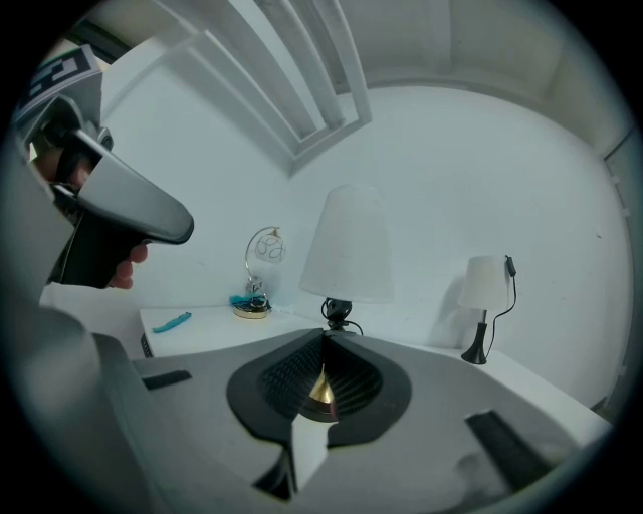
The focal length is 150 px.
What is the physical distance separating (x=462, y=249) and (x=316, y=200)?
30.41 inches

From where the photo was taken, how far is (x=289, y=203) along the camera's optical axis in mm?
907

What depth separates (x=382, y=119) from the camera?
775 mm

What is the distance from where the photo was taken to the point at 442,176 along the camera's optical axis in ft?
1.964

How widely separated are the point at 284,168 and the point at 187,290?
879 millimetres

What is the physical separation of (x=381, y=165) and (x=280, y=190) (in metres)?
0.616

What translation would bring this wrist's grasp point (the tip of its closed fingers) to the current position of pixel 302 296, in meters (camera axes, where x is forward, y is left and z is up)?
(0.665, 0.095, -0.158)

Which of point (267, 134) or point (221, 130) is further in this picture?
point (267, 134)

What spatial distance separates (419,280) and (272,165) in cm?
98.8

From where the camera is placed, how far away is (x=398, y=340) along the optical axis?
1.849 ft

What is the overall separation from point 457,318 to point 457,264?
0.757 ft

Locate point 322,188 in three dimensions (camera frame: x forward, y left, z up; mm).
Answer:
(838, 3, 396)

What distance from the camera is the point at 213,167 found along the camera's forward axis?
504mm

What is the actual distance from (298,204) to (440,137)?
96.9cm

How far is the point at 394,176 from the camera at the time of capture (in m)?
0.692

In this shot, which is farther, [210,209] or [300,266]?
[300,266]

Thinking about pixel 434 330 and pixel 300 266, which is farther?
pixel 300 266

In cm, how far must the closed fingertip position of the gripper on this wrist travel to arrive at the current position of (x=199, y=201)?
66.8

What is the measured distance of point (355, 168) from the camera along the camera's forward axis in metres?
0.781

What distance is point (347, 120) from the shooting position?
2.863 ft

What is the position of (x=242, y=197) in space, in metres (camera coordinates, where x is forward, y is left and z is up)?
(0.667, 0.392, 0.290)

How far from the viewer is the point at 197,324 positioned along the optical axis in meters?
0.395

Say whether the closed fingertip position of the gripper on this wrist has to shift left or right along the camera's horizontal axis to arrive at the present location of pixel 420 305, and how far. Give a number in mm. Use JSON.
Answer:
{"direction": "right", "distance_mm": 419}

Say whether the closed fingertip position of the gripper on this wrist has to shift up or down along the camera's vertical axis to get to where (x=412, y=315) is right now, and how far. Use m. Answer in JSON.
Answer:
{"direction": "down", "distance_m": 0.199}

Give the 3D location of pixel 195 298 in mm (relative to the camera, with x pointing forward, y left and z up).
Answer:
(503, 521, -174)
